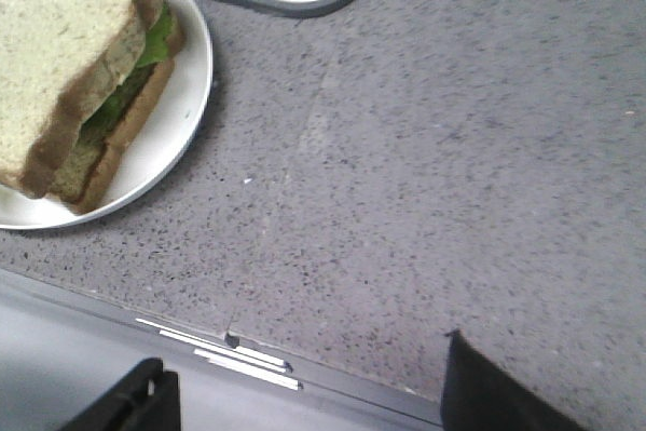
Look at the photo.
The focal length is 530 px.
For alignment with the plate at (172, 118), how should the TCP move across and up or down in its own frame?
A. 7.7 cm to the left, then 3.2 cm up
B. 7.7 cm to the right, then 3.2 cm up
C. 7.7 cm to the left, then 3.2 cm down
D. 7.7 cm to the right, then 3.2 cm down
A. 7.7 cm to the left, then 3.2 cm up
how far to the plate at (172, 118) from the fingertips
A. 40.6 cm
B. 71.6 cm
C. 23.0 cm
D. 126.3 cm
C. 23.0 cm
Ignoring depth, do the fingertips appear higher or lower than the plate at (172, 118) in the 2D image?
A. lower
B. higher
A. lower
